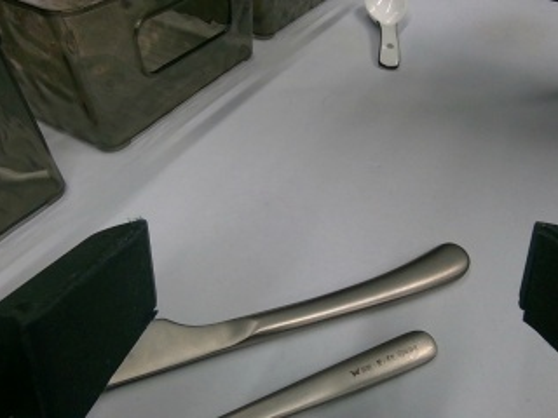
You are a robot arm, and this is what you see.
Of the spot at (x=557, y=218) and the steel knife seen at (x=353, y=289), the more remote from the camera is the spot at (x=557, y=218).
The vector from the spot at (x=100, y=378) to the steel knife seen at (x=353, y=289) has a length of eleven centimetres.
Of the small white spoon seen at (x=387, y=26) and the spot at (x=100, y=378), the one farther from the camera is the small white spoon seen at (x=387, y=26).
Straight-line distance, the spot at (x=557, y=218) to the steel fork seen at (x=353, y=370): fifteen centimetres.
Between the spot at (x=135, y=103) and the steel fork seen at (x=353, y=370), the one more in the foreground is the steel fork seen at (x=353, y=370).
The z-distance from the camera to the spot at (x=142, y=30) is twenty centimetres.
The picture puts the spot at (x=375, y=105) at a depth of twenty-six centimetres.
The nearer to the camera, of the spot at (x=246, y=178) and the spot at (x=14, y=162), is the spot at (x=14, y=162).
